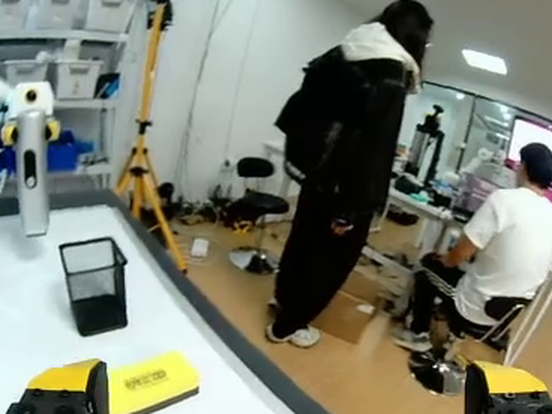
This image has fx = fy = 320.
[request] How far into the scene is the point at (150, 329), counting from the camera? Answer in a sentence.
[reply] The point at (150, 329) lies at roughly 36.3 cm from the camera.
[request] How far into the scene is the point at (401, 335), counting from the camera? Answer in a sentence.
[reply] The point at (401, 335) lies at roughly 158.4 cm from the camera.
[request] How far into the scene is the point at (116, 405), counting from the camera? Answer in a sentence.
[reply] The point at (116, 405) lies at roughly 22.3 cm from the camera.
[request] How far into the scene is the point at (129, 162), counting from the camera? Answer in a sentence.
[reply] The point at (129, 162) lies at roughly 204.5 cm from the camera.
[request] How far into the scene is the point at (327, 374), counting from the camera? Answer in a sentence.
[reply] The point at (327, 374) lies at roughly 131.4 cm from the camera.
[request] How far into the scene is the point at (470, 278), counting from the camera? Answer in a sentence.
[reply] The point at (470, 278) lies at roughly 117.6 cm from the camera.
